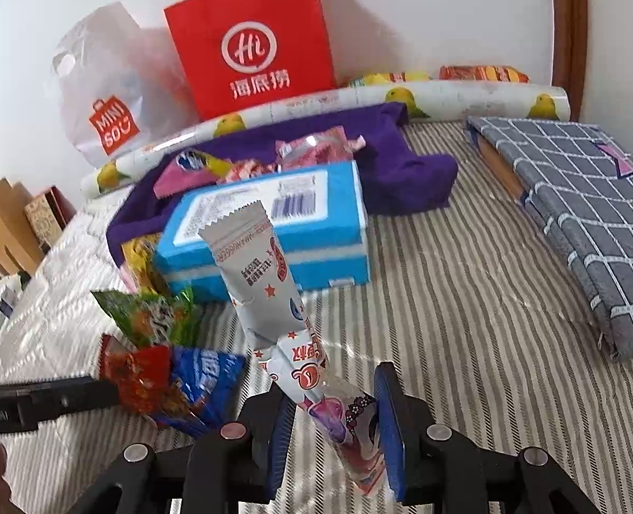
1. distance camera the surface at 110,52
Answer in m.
Approximately 0.357 m
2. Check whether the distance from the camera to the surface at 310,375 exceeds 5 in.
No
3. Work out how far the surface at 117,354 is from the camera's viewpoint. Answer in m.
Approximately 0.188 m
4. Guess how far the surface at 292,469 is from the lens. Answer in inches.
Approximately 5.8 in
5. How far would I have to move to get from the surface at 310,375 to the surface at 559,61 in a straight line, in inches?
Approximately 29.2 in
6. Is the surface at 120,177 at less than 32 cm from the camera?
No
